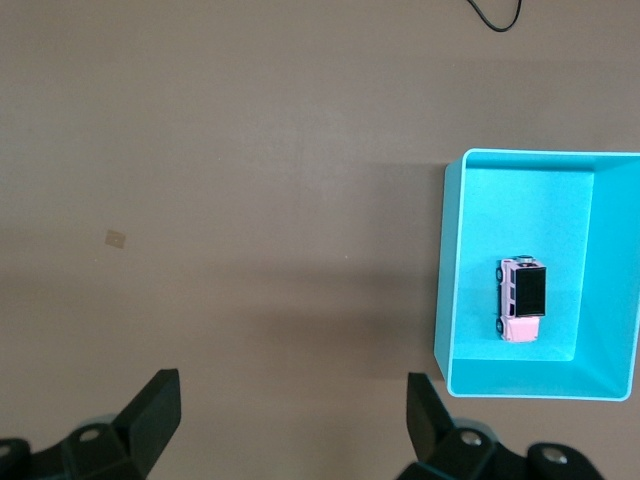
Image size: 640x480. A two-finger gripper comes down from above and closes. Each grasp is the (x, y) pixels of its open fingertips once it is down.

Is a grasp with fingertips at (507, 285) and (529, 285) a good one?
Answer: No

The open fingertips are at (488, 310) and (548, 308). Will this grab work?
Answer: Yes

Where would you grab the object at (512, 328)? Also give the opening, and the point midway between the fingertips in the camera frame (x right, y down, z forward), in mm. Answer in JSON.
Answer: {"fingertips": [[488, 302], [547, 298]], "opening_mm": 88, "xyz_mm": [290, 88, 570]}

